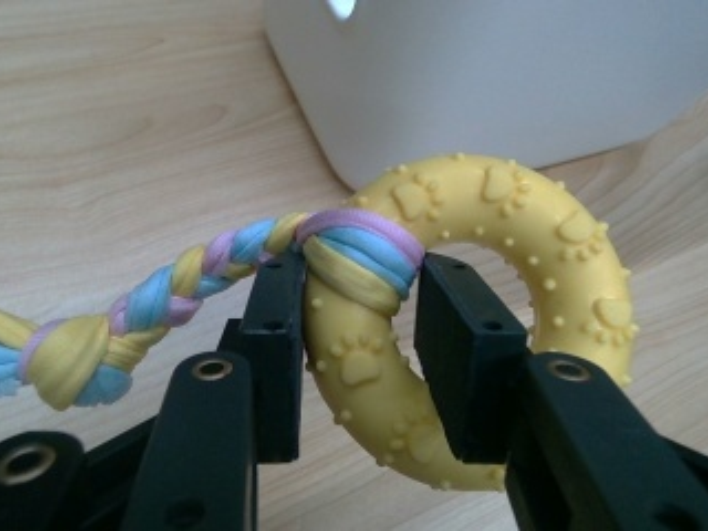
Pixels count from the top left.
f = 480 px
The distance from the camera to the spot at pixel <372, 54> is 7.6 in.
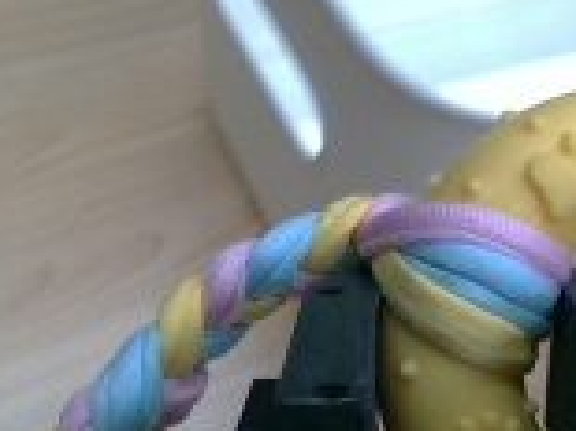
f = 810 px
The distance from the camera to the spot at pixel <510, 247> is 3.6 in.
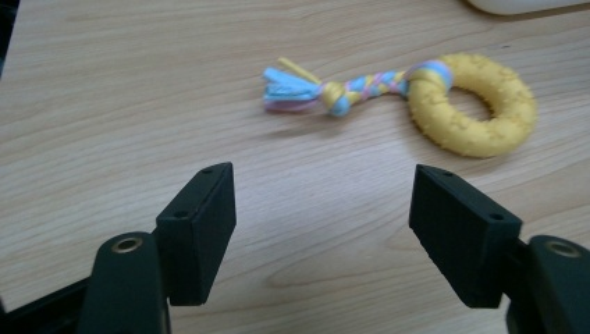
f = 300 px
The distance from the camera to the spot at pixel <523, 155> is 6.8 in.
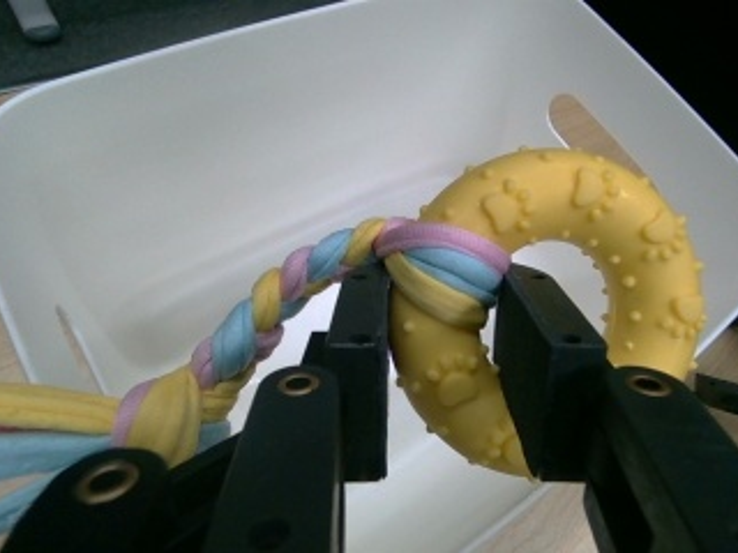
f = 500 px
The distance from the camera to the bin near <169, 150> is 8.1 in.
